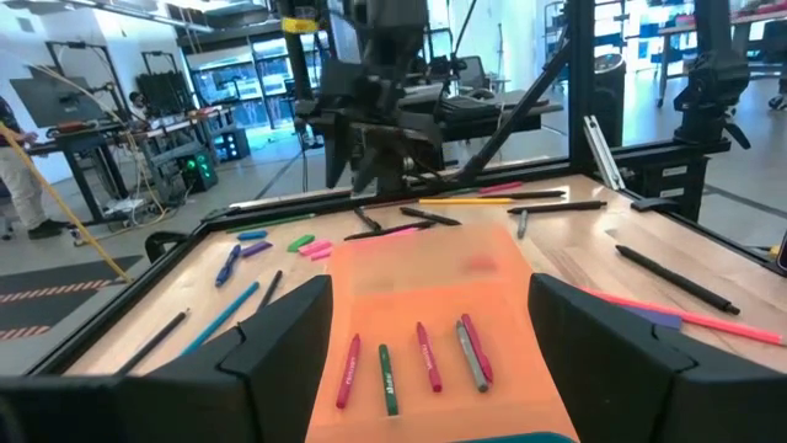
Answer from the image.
Suppose the left side of the image were blacked out. Would the pink pencil at (764, 336) be hidden?
A: yes B: no
B
Which direction, right or left, is a sideways-moving arm going if it passes over the red pencil at (424, 343) before the pink pencil at (764, 336)?
A: left B: right
B
